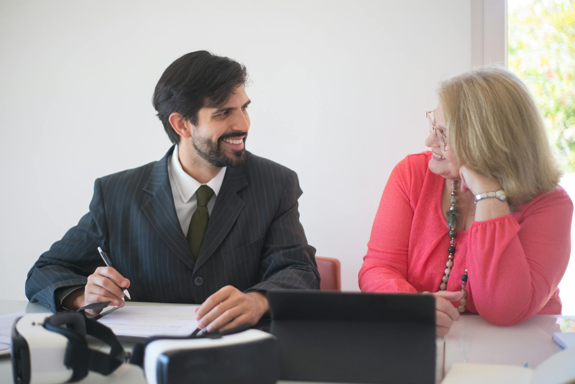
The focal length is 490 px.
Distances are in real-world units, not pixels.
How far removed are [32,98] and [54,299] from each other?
1.91 metres

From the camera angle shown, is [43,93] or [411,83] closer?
[411,83]

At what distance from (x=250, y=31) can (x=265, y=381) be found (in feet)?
6.84

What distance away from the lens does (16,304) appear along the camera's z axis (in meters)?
1.46

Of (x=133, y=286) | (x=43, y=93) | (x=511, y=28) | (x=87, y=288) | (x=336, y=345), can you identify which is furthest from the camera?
(x=43, y=93)

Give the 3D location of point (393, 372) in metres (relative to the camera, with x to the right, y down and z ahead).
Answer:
(0.18, 0.30, 0.82)

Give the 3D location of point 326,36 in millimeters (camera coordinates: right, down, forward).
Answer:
(194, -764, 2424)

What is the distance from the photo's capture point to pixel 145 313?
1259 mm

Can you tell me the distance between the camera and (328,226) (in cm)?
247

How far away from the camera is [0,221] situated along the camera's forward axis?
2895 millimetres

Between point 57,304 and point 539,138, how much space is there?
4.72ft

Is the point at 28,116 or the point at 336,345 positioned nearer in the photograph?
the point at 336,345

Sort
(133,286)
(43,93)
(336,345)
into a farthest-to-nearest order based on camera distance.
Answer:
(43,93), (133,286), (336,345)

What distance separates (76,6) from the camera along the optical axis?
2.76 metres

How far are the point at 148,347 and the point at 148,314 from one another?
1.57 ft

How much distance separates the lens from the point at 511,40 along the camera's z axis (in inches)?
90.8

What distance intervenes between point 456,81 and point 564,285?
1349mm

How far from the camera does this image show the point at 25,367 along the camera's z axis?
32.2 inches

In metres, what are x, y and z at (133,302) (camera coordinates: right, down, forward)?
(-0.45, 0.32, 1.44)

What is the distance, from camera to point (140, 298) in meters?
1.53

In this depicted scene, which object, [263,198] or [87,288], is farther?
[263,198]

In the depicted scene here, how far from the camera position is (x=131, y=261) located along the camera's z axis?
154 centimetres

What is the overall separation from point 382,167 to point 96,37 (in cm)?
173
